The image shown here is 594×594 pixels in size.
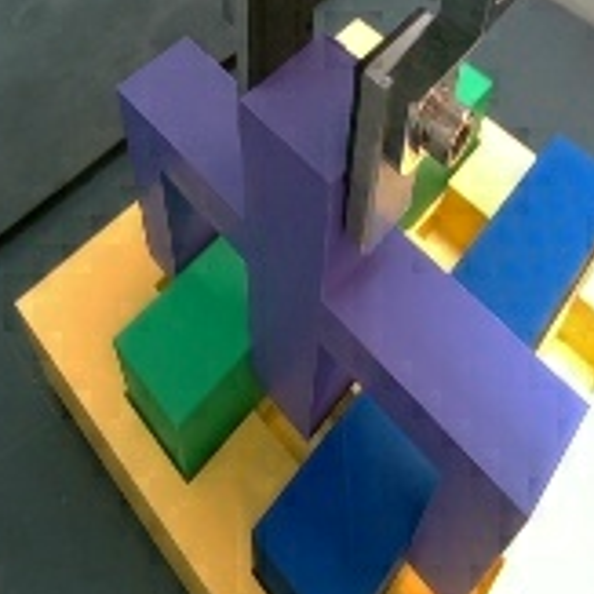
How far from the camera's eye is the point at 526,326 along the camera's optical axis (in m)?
0.21

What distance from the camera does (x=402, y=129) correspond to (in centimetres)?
11.2

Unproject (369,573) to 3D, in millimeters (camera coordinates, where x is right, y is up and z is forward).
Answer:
(21, -61, 170)

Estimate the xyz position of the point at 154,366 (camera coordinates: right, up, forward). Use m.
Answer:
(-0.050, -0.018, 0.199)

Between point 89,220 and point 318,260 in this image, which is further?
point 89,220

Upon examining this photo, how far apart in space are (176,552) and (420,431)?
0.11 m

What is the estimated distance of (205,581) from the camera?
19.5 cm

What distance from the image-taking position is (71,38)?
32.8 cm

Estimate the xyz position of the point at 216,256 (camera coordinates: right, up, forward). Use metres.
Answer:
(-0.031, 0.012, 0.221)

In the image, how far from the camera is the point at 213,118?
7.24 inches

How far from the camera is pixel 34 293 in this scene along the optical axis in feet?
0.80

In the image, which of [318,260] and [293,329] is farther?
[293,329]

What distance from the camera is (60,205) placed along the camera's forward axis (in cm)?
33.5

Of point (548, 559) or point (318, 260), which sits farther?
point (548, 559)

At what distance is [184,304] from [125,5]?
0.20 m

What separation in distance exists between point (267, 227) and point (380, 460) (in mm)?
71

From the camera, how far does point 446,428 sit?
0.14 meters

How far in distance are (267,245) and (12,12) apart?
0.24 m

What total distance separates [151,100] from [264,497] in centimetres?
11.2

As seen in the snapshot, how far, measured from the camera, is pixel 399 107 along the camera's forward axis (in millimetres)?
110

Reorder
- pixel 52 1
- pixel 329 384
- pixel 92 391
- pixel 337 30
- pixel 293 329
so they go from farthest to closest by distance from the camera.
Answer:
pixel 337 30
pixel 52 1
pixel 92 391
pixel 329 384
pixel 293 329

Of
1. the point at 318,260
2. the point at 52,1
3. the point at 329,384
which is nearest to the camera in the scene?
the point at 318,260

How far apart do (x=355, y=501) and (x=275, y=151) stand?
3.50 inches
